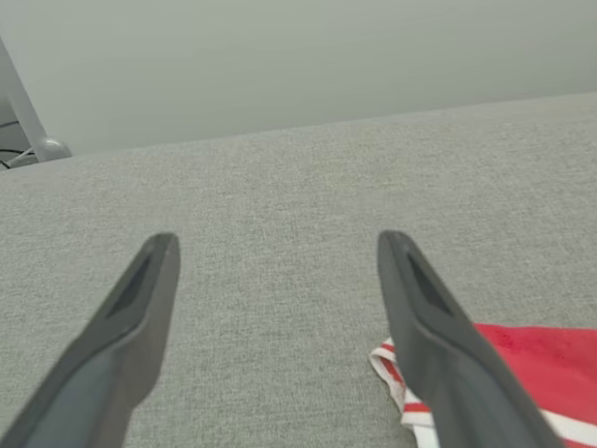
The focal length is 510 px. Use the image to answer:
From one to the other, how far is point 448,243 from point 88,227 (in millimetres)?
225

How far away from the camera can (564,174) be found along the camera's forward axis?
1.049 ft

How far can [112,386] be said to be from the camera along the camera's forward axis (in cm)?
7.1

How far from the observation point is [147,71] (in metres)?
0.605

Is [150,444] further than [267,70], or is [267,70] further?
[267,70]

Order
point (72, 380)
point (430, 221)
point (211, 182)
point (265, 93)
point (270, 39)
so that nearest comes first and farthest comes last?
point (72, 380) → point (430, 221) → point (211, 182) → point (270, 39) → point (265, 93)

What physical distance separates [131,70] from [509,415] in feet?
2.035

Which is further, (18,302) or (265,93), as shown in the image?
(265,93)

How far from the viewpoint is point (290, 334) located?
0.246m

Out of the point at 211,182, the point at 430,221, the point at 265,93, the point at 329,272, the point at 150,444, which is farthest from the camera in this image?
the point at 265,93

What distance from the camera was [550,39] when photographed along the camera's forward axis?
1.940ft

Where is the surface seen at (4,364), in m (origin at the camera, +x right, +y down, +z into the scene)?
(-0.151, 0.072, 0.249)

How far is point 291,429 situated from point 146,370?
0.145 m

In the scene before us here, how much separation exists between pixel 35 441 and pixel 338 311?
7.87 inches

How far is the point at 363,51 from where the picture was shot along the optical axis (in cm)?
59.4

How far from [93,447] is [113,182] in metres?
0.331

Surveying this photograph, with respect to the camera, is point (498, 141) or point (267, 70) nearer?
point (498, 141)

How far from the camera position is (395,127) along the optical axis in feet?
1.310

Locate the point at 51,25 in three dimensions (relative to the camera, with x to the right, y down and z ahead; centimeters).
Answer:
(-28.8, -23.3, 56.2)

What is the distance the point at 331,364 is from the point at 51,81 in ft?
1.824

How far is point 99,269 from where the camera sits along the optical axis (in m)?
0.291

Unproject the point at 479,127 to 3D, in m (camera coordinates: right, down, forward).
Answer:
(0.134, -0.072, 0.384)

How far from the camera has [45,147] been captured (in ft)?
2.217
